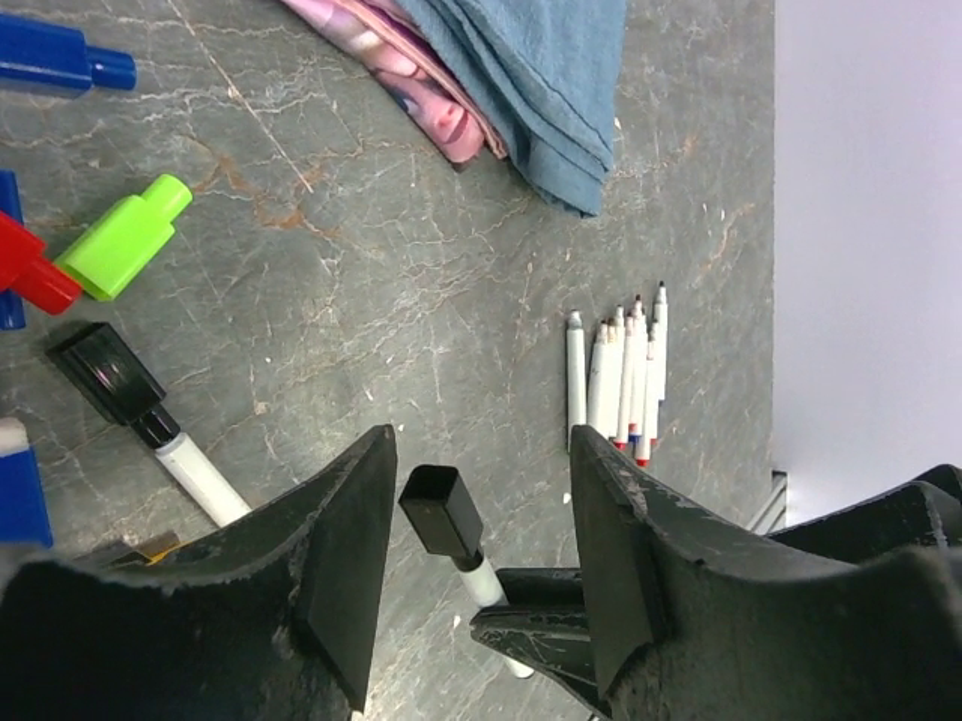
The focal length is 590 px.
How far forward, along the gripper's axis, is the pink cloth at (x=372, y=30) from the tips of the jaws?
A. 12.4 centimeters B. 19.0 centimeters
A.
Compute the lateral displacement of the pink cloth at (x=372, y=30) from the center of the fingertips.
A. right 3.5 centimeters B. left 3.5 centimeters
B.
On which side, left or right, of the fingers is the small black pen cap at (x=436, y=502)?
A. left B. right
A.
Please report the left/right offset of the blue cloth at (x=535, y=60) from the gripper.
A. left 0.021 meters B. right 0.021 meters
B.
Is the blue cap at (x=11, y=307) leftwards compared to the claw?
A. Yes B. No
A.
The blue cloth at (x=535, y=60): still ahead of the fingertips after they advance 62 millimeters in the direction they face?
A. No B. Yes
B.
